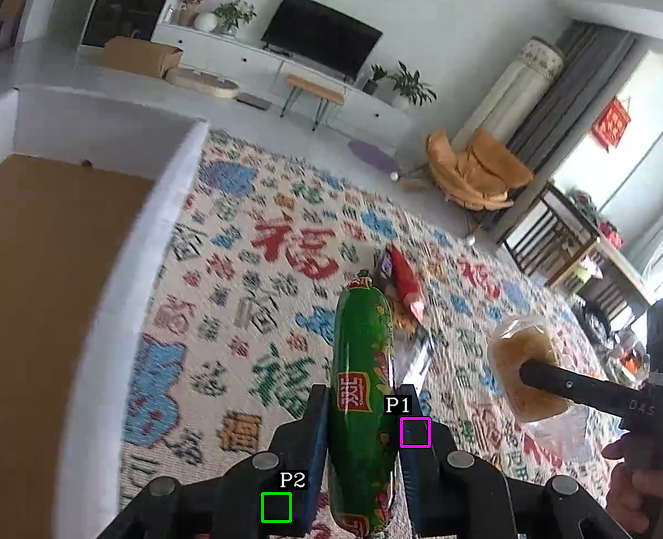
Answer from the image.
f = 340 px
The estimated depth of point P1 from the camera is 3.4 inches.
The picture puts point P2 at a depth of 2.4 inches.
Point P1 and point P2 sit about 1.8 inches from each other.
